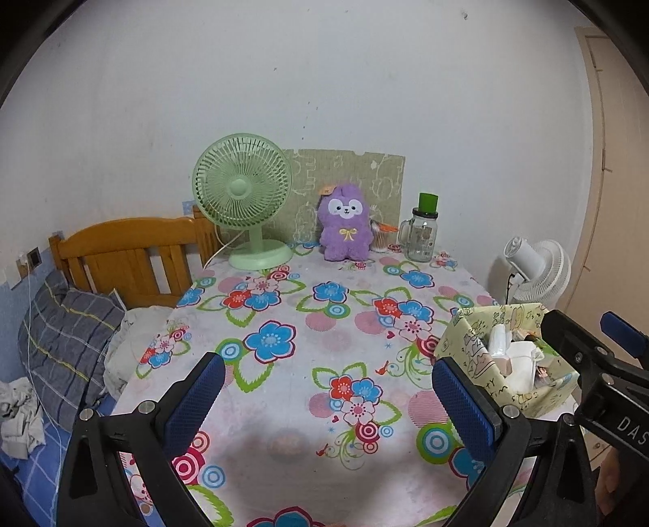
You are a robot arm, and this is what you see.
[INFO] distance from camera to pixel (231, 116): 564 millimeters
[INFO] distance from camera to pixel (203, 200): 481 millimeters
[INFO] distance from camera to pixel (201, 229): 681 millimeters
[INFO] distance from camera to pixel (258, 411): 273 millimeters
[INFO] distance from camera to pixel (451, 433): 237 millimeters
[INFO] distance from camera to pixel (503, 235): 794 millimeters
